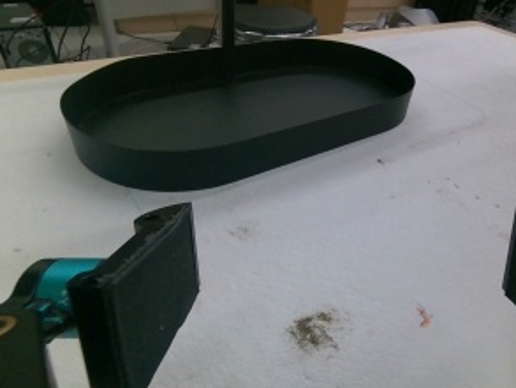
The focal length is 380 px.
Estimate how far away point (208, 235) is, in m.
0.216
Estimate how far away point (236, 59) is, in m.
0.369
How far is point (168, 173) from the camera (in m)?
0.231
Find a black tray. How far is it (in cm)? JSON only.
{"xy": [187, 120], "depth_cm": 30.7}
